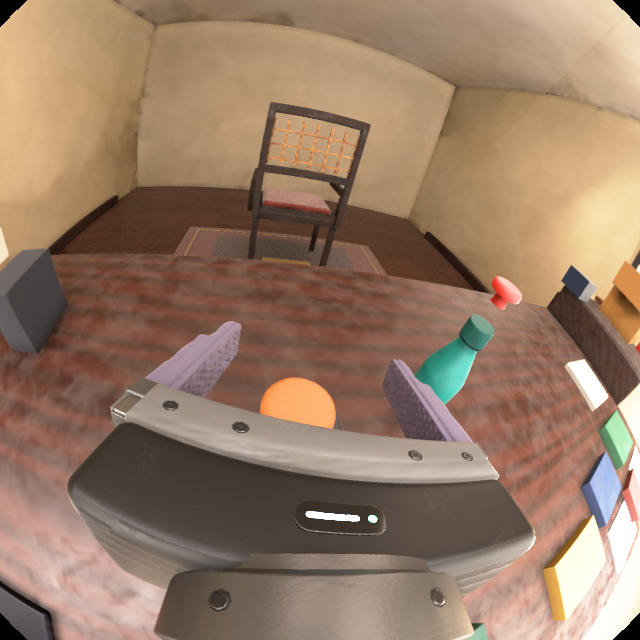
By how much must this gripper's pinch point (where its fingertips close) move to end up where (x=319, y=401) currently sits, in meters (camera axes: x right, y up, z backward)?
(0.004, -0.030, 0.009)

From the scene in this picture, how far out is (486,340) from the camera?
0.776 ft

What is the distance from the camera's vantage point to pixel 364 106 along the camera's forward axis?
2914mm

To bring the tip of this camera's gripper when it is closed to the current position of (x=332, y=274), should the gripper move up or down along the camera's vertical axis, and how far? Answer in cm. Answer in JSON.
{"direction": "up", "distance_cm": 12.8}

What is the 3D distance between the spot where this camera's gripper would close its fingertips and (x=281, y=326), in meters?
0.24

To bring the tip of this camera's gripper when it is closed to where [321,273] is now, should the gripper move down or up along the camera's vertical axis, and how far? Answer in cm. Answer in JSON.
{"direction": "up", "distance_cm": 12.9}

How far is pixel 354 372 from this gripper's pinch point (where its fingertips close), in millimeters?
211

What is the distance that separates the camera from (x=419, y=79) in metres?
2.59

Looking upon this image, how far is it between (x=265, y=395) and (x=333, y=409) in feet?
0.15

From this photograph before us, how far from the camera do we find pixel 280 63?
230.7 cm

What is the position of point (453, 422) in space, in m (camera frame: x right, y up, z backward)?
(0.065, -0.050, -0.109)

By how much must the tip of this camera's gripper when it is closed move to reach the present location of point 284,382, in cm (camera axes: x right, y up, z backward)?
(-2.1, -1.8, 0.4)

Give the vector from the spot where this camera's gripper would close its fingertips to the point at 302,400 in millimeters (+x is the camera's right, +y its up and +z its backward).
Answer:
(-8, -28, 12)

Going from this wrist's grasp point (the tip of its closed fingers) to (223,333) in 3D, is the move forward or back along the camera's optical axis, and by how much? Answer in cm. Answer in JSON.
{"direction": "back", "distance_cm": 3.4}

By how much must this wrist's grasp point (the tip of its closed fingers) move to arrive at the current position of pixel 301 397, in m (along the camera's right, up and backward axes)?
(-0.009, -0.027, 0.010)

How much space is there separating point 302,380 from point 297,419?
32 mm

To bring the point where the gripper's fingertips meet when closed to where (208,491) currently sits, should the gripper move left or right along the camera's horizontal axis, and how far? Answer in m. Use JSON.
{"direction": "left", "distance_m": 0.018}

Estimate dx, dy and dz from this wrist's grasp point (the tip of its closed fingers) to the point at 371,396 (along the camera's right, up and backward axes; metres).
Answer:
(0.077, -0.082, -0.171)

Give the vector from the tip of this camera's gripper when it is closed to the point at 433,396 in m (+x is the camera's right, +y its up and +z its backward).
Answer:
(0.068, -0.017, 0.049)

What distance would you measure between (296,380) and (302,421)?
33mm
